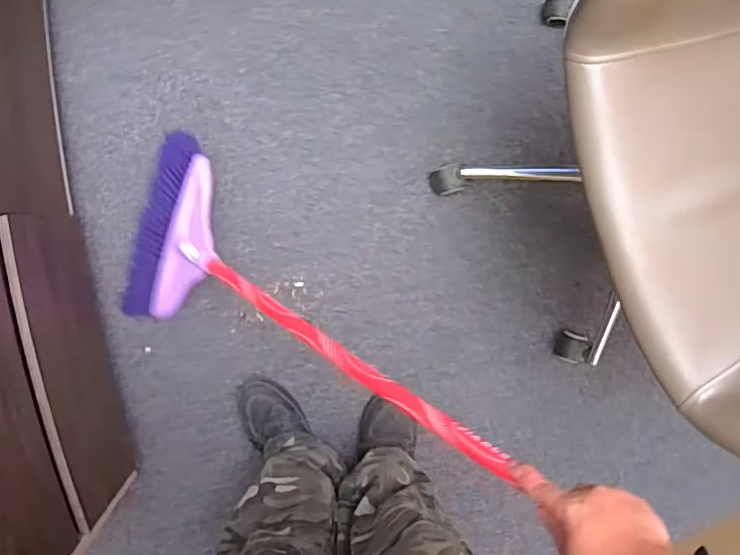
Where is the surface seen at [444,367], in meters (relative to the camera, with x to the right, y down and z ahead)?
(0.134, 0.162, 1.092)

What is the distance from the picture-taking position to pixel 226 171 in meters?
1.02

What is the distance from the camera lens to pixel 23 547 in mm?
557

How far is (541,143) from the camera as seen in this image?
3.556ft

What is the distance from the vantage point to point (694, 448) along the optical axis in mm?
1220

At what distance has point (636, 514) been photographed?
0.45 meters

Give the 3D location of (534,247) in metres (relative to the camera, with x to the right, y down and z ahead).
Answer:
(0.302, -0.055, 1.097)

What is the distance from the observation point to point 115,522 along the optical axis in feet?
3.46

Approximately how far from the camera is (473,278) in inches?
42.82

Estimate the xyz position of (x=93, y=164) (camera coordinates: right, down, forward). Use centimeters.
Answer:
(-48.8, -20.1, 99.5)

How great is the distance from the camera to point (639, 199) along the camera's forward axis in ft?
2.07

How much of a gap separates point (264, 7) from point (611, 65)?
64.9 centimetres

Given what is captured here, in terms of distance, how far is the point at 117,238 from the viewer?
1.01 m
